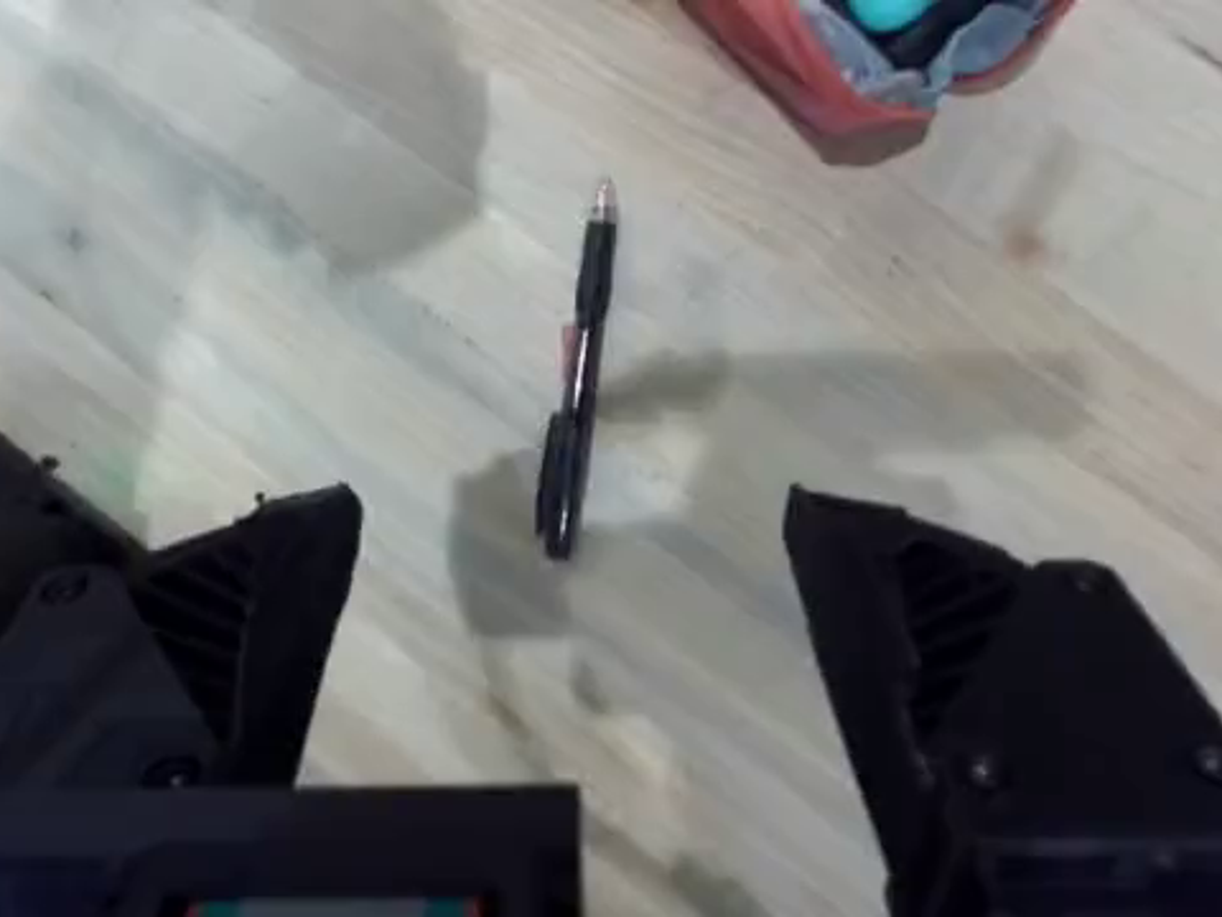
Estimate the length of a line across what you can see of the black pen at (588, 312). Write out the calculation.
Physical size ≈ 14.6 cm
Edge pixels: (550, 559), (609, 178)
Size in pixels = sqrt((609 - 550)^2 + (559 - 178)^2) = 386 px
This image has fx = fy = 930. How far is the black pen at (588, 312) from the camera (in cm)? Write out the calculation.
Distance from the camera = focal length * physical size / size in pixels = 930 * 14.6 / 386 = 35.2 cm
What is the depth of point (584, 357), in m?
0.352
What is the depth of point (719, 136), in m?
0.346
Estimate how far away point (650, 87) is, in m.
0.348
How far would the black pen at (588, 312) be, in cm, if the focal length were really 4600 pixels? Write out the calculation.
Distance from the camera = focal length * physical size / size in pixels = 4600 * 14.6 / 386 = 174.0 cm
